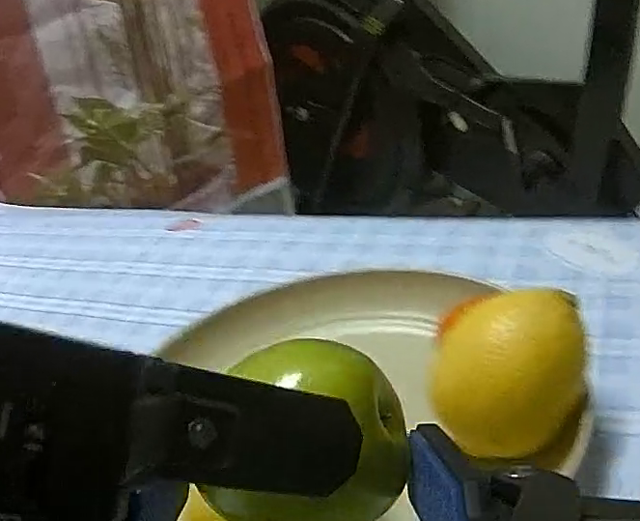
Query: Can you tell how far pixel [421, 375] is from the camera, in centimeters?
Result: 31.9 cm
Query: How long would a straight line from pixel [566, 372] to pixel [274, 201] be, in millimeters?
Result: 1141 mm
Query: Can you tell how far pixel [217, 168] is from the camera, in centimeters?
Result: 125.5 cm
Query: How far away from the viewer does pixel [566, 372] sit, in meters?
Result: 0.239 m
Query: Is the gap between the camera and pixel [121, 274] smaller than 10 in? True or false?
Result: False
